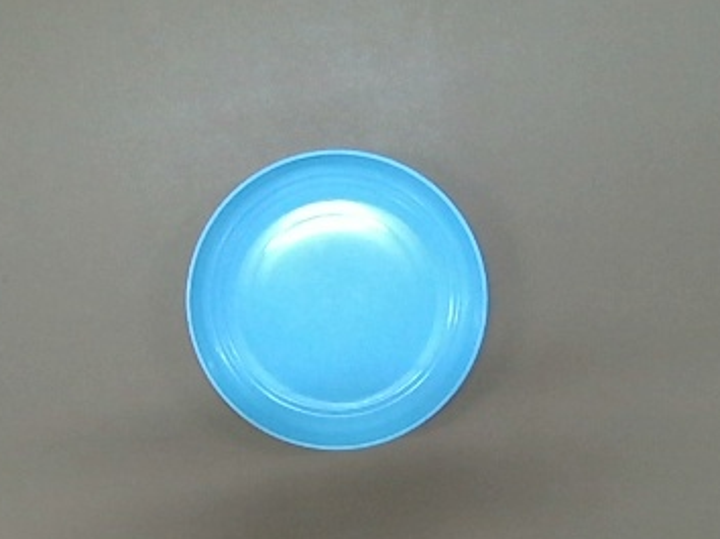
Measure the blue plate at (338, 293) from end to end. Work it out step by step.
Real span ≈ 19.6 cm
Opposite edges: (188, 300), (487, 300)
Apparent span = 487 - 188 = 299 px
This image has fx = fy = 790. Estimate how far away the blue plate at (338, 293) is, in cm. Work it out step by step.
Depth = focal length × real span / apparent span = 790 × 19.6 / 299 = 51.8 cm
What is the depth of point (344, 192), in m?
0.52
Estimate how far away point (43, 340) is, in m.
0.55
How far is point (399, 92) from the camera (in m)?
0.52
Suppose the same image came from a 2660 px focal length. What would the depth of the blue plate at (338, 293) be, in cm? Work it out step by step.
Depth = focal length × real span / apparent span = 2660 × 19.6 / 299 = 174.4 cm
